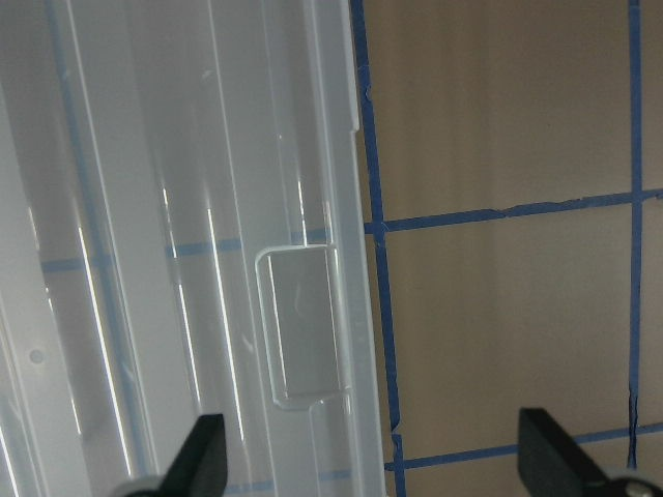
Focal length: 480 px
[request] So is point <499, 318> further from the camera than 200 mm, would you say?
1. No 2. Yes
[reply] 2. Yes
[request] Depth to point <423, 443>, please.
1. 172 mm 2. 285 mm 3. 473 mm
[reply] 3. 473 mm
[request] Can you estimate how far point <241, 390> is from point <395, 171>?
1. 246 mm 2. 1130 mm 3. 527 mm
[reply] 1. 246 mm
[request] Camera distance of point <225, 18>?
1. 679 mm 2. 376 mm
[reply] 2. 376 mm
[request] How far is point <369, 414> away from point <491, 135>?
1. 279 mm 2. 175 mm
[reply] 1. 279 mm
